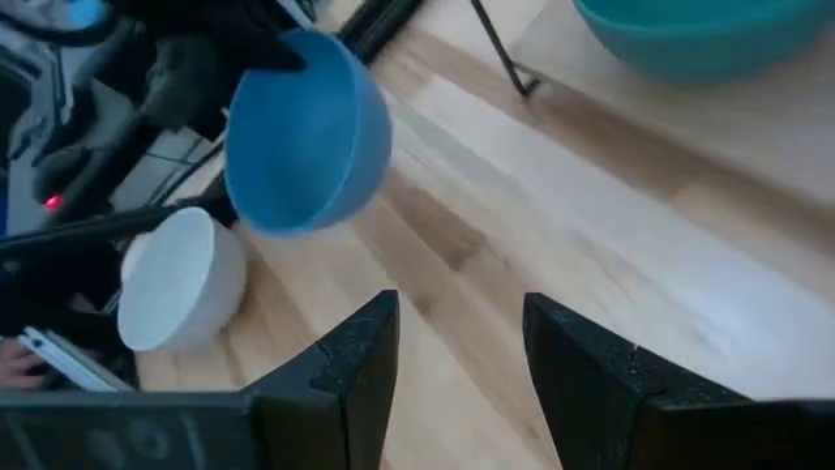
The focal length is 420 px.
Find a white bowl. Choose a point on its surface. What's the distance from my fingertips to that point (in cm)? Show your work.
Where the fingertips would meet: pixel (460, 308), depth ≈ 10.9 cm
White bowl: pixel (184, 286), depth ≈ 47.5 cm
Ahead = object depth - fingertip depth = 47.5 - 10.9 = 36.6 cm
Right of the fingertips ≈ -27.6 cm
Down from the fingertips ≈ 3.8 cm
Straight-line distance = √(ahead² + right² + down²) = √(36.6² + (-27.6)² + 3.8²) = 46.0 cm
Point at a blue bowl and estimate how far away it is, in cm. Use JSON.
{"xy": [308, 132], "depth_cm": 35.7}
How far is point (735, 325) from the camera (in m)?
0.238
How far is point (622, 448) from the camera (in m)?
0.063
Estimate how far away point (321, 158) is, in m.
0.352
